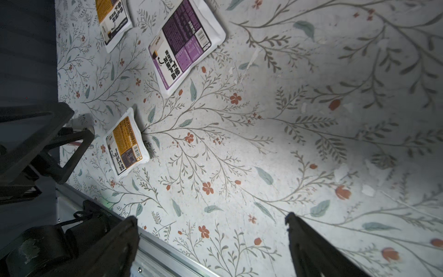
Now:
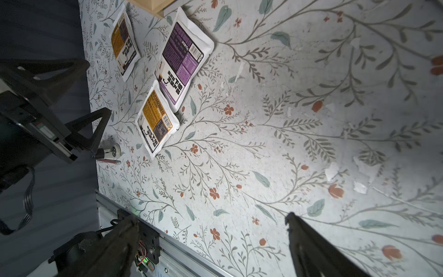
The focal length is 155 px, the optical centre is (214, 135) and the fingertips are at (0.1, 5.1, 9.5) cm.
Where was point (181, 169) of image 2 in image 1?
[170, 159]
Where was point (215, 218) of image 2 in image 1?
[205, 214]
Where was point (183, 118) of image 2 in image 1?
[180, 102]
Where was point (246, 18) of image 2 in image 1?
[268, 1]
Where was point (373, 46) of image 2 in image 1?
[400, 50]
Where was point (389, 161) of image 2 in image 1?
[400, 166]
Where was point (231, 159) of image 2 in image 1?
[232, 152]
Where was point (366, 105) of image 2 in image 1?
[385, 109]
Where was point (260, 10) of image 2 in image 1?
out of view
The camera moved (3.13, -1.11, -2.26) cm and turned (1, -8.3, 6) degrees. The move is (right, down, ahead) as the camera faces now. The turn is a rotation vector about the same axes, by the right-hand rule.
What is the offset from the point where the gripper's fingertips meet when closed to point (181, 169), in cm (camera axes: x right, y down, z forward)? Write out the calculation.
In image 1: (170, 159)
Lens distortion: small
Without the rotation = (170, 159) rotated by (-1, 8.3, -6) degrees = (196, 164)
Disparity in x = 196 - 181 = 15 px
Pixels from centre = 196 - 214 = -18 px
Depth = (focal length · move right - pixels from centre · move ahead) / disparity = (155 · 3.13 - (-18) · (-2.26)) / 15 = (485.15 - 40.68) / 15 = 444.47 / 15 = 29.6 cm
Right of the camera ≈ -6.4 cm
Down from the camera ≈ 5.9 cm
Offset = (right, down, depth) - fingertips = (-6.4, 5.9, 29.6) - (0.1, 5.1, 9.5) = (-6.5, 0.8, 20.1) cm
Would the fingertips close on that exact spot? no
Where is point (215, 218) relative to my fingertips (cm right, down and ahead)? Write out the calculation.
In image 1: (205, 214)
Lens distortion: small
Without the rotation = (205, 214) rotated by (-1, 8.3, -6) degrees = (236, 217)
Disparity in x = 236 - 215 = 21 px
Pixels from centre = 236 - 214 = 22 px
Depth = (focal length · move right - pixels from centre · move ahead) / disparity = (155 · 3.13 - 22 · (-2.26)) / 21 = (485.15 - (-49.72)) / 21 = 534.87 / 21 = 25.5 cm
Right of the camera ≈ 0.1 cm
Down from the camera ≈ 12.6 cm
Offset = (right, down, depth) - fingertips = (0.1, 12.6, 25.5) - (0.1, 5.1, 9.5) = (0.0, 7.5, 16.0) cm
Would the fingertips close on that exact spot? no
